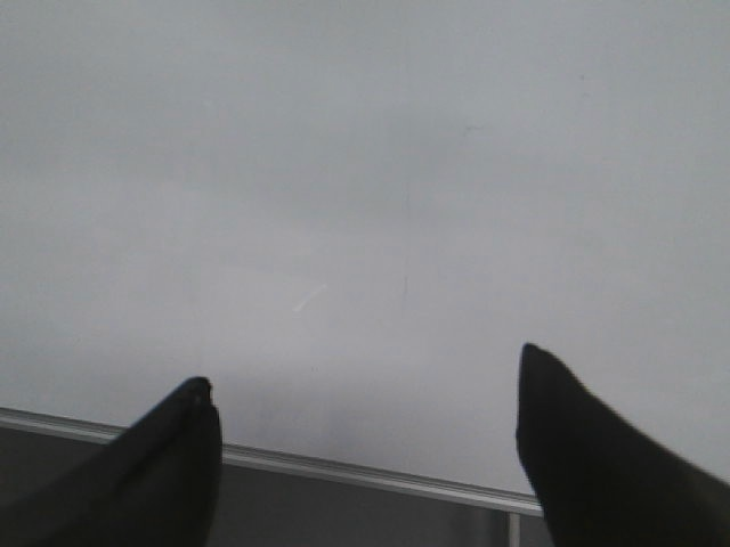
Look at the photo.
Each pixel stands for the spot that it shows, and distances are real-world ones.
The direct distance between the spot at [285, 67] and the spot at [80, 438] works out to 30 centimetres.
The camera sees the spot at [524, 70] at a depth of 26 centimetres.
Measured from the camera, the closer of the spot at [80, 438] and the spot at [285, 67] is the spot at [285, 67].
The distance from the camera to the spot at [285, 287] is 33 centimetres.
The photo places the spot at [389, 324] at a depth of 34 centimetres.
